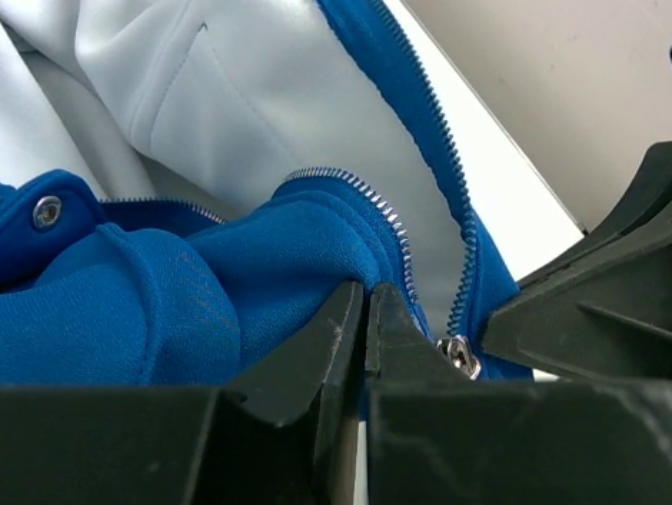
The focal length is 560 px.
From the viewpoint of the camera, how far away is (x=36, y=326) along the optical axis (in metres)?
0.15

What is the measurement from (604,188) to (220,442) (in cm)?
76.2

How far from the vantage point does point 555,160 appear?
73.2 centimetres

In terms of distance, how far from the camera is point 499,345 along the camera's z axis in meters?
0.17

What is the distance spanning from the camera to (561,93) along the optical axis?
696 millimetres

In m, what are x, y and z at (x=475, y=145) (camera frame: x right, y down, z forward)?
(0.155, -0.119, 0.604)

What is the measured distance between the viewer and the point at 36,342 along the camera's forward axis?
0.503 ft

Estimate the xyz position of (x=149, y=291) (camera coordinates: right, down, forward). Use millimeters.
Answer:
(-50, 10, 157)

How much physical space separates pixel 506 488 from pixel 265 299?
0.454 ft

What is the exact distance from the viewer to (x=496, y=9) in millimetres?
709

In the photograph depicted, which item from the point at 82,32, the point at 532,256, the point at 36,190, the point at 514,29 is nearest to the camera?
the point at 36,190

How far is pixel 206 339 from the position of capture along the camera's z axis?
15.4cm

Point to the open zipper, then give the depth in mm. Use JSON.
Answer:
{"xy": [421, 106], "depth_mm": 176}

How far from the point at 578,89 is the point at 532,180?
0.15m

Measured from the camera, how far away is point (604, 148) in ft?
2.25

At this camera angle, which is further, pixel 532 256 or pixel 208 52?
pixel 532 256

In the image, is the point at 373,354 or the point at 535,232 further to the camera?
the point at 535,232

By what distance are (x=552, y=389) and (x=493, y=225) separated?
1.727ft
